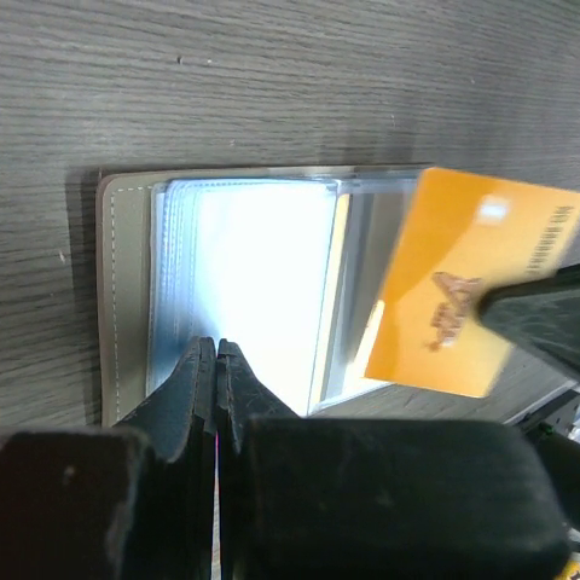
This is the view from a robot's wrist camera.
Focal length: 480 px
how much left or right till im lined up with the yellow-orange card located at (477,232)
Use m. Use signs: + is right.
+0.089
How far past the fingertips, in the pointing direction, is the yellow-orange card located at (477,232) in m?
0.035
